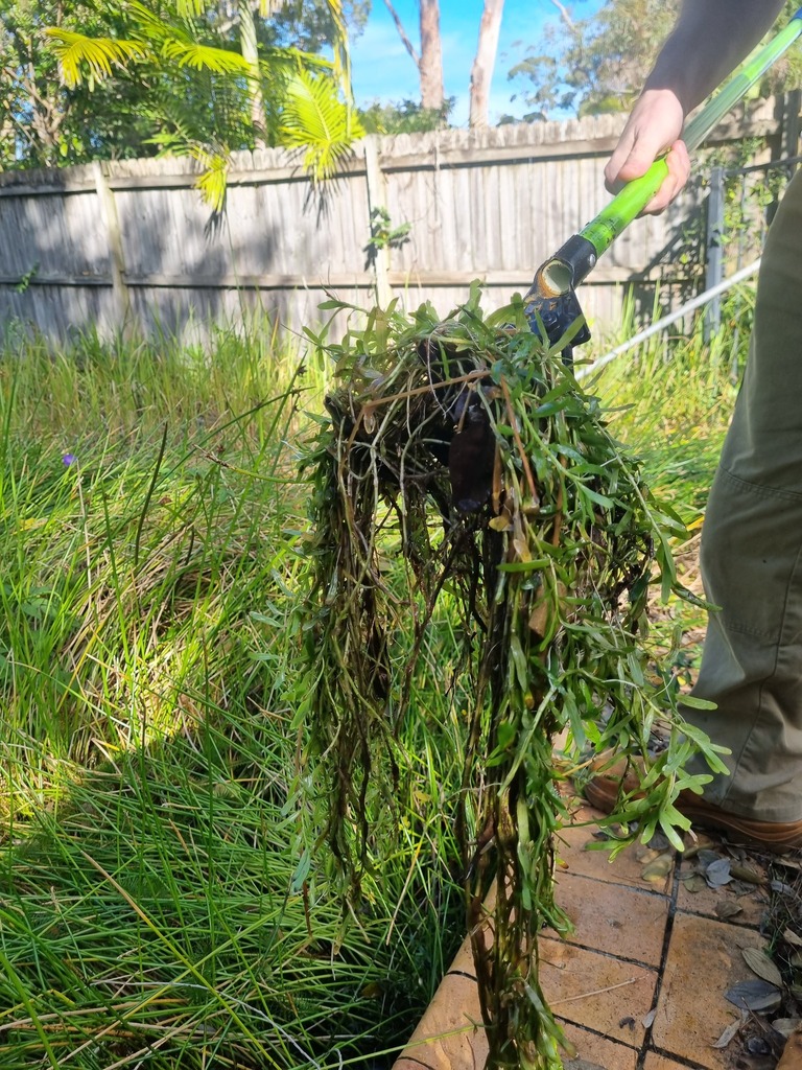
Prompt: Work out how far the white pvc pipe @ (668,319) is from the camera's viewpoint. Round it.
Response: 363 centimeters

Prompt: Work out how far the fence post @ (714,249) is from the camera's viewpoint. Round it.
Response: 417 centimeters

